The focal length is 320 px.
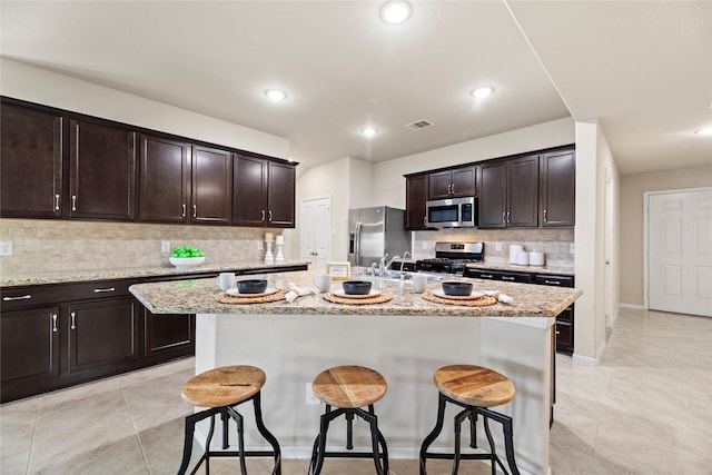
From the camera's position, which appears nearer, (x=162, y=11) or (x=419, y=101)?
(x=162, y=11)

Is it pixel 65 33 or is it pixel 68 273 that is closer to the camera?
pixel 65 33

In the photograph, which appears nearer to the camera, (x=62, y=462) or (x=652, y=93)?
(x=62, y=462)

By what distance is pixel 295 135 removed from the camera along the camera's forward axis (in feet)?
14.8

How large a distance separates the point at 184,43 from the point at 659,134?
4.83 meters

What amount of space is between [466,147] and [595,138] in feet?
6.19

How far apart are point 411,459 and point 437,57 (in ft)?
9.32

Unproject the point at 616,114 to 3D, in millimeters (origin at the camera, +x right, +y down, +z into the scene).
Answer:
(2441, -1155, 2951)

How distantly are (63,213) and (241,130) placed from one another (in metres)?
2.14

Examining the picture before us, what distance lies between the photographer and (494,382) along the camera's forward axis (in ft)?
4.68

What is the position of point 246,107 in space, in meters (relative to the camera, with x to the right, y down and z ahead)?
(-1.24, -1.47, 3.57)

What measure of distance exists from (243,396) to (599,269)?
3.54 meters

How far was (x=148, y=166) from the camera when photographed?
3.24 m

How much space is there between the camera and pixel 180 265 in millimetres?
3367

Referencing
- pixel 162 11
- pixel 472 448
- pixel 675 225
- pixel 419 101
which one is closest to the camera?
pixel 472 448

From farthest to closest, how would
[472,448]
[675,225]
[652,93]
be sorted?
[675,225] → [652,93] → [472,448]

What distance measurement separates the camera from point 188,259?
3398mm

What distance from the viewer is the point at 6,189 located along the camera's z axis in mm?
2482

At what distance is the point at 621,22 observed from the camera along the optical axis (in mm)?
1680

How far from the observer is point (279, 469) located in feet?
4.97

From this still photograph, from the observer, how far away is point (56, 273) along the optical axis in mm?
2736

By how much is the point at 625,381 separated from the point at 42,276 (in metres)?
5.02

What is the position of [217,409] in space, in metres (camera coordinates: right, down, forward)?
(-0.63, 0.78, 1.43)
